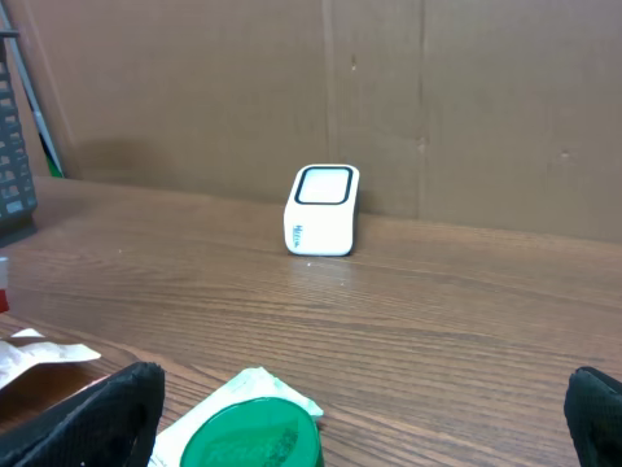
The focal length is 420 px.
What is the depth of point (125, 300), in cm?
46.8
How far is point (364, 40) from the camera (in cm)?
57.9
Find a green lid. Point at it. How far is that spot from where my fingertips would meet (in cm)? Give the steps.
Where the fingertips would meet: at (366, 386), depth ≈ 9.5 cm
Green lid: at (259, 433), depth ≈ 20.9 cm
Ahead = object depth - fingertip depth = 20.9 - 9.5 = 11.4 cm
Right of the fingertips ≈ -5.3 cm
Down from the fingertips ≈ 6.6 cm
Total distance = √(ahead² + right² + down²) = √(11.4² + (-5.3)² + 6.6²) = 14.2 cm
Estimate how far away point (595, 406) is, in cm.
8.3
